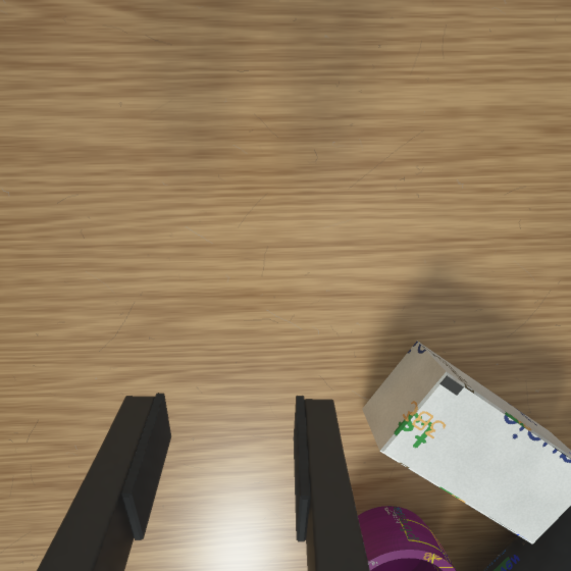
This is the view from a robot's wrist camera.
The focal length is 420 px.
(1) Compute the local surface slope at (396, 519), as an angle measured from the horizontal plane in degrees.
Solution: ~81 degrees
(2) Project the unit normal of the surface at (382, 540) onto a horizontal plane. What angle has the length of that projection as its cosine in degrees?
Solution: ~3 degrees
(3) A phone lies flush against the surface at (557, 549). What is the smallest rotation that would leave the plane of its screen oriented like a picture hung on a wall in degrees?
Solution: ~1 degree
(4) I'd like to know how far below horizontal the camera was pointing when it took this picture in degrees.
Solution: ~75 degrees
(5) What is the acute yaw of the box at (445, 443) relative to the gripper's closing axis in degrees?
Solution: ~33 degrees
